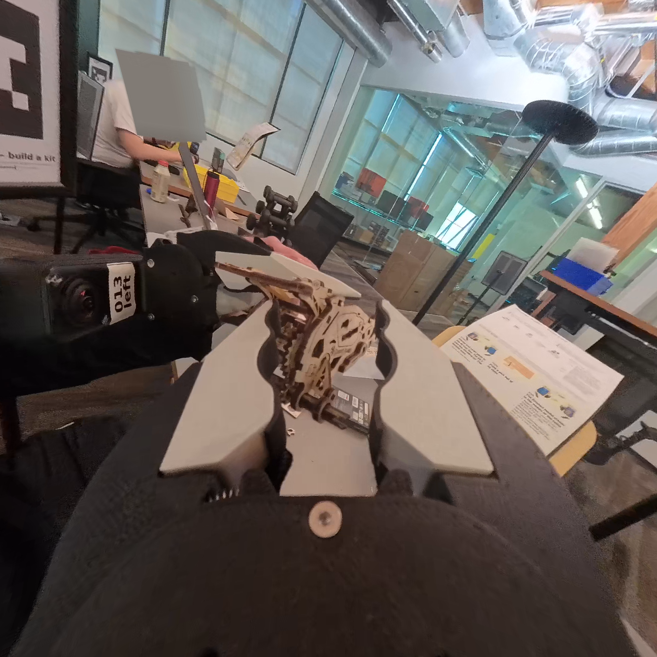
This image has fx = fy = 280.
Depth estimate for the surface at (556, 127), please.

I'd say 156.9 cm.

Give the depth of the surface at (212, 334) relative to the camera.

It's 20.6 cm away.

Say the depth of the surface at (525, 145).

The camera is 336.4 cm from the surface at (525, 145).

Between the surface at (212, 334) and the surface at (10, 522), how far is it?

Roughly 34.5 cm.

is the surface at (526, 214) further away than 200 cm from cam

yep

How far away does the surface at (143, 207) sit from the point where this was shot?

Estimated at 121.5 cm.

